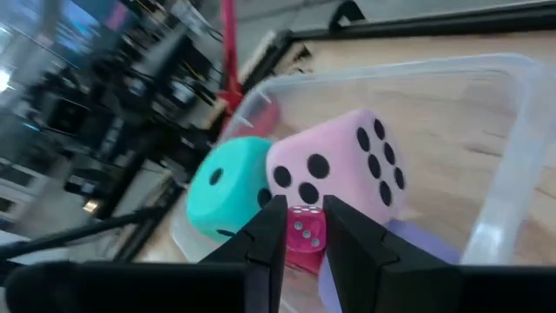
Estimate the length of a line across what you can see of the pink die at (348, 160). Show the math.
Real size: about 9.9 cm
Edge pixels: (274, 144), (404, 173)
Size in pixels = sqrt((404 - 274)^2 + (173 - 144)^2) = 133 px
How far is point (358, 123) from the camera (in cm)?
18.6
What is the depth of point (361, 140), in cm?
18.2
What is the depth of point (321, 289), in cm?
22.2
